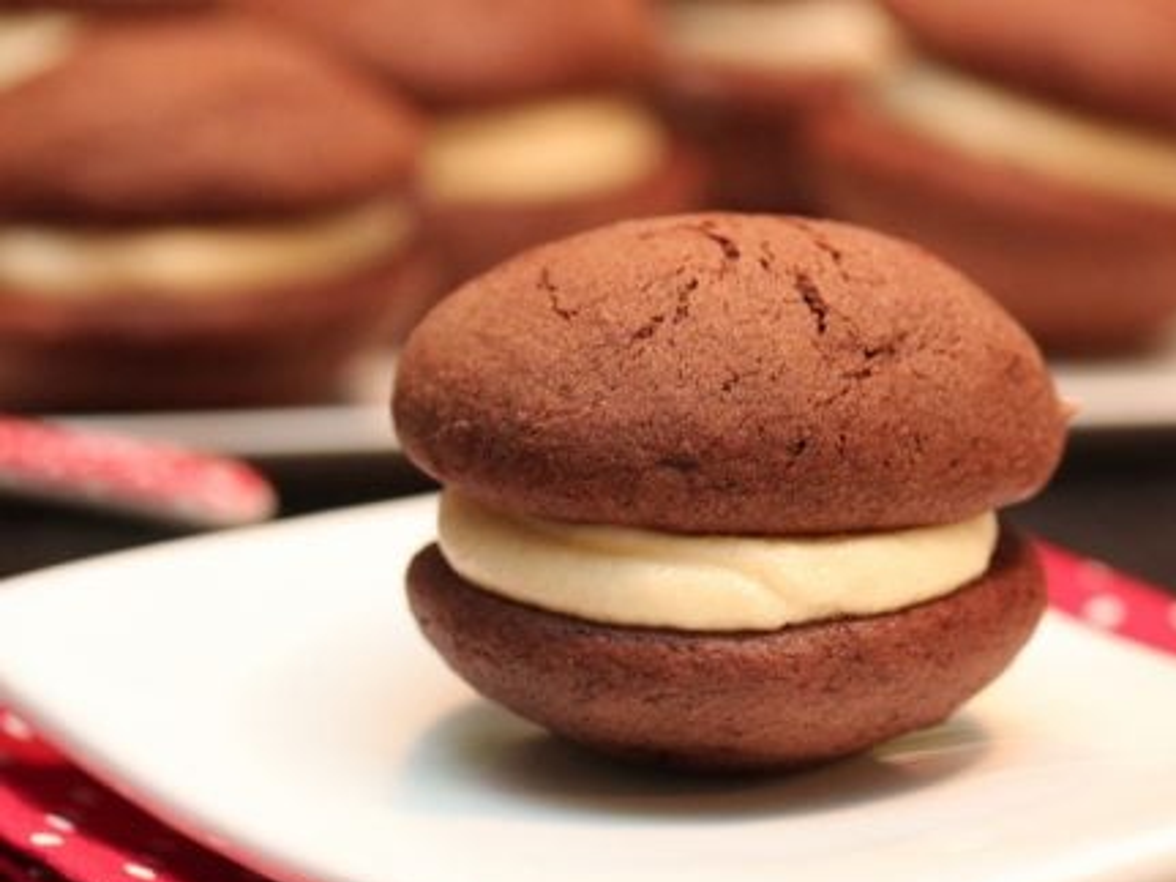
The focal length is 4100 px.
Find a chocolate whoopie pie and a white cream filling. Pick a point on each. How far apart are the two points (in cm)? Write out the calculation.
Chocolate whoopie pie: at (727, 487), depth ≈ 37.0 cm
White cream filling: at (708, 569), depth ≈ 37.3 cm
Offset across the image ≈ 0.8 cm
Depth offset = 37.3 − 37.0 = 0.3 cm
Straight-line distance = √(offset across the image² + depth offset²) = √(0.8² + 0.3²) = 0.9 cm
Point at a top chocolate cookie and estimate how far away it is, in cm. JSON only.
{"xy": [727, 383], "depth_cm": 37.2}
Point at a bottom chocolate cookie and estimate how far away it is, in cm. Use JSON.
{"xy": [735, 667], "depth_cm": 37.3}
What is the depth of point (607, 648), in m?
0.375
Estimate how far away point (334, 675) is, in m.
0.414
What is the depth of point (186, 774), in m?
0.380
